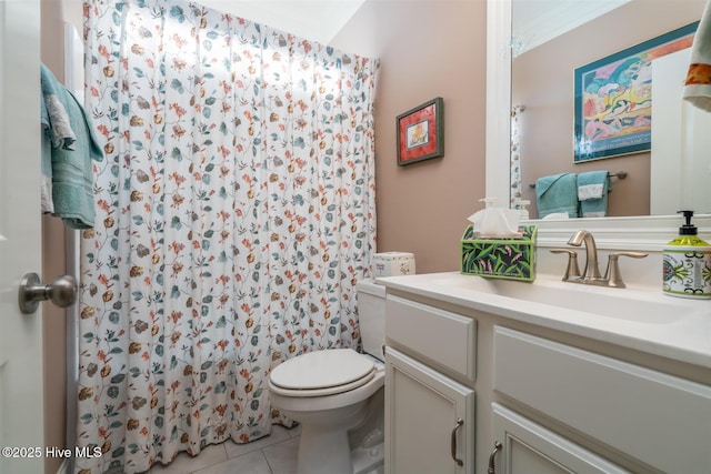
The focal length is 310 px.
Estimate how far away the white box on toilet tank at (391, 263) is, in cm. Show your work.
Opposite edges: (372, 266), (415, 263)
Physical size ≈ 21.4 cm
Size in the image = √((415 − 372)² + (266 − 263)²) = 43 px
Distance from the camera = focal length × physical size ÷ size in the image = 310 × 21.4 ÷ 43 = 154.3 cm
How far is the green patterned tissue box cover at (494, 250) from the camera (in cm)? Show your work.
Opposite edges: (460, 252), (536, 252)
Physical size ≈ 23.7 cm
Size in the image = 536 − 460 = 76 px
Distance from the camera = focal length × physical size ÷ size in the image = 310 × 23.7 ÷ 76 = 96.7 cm
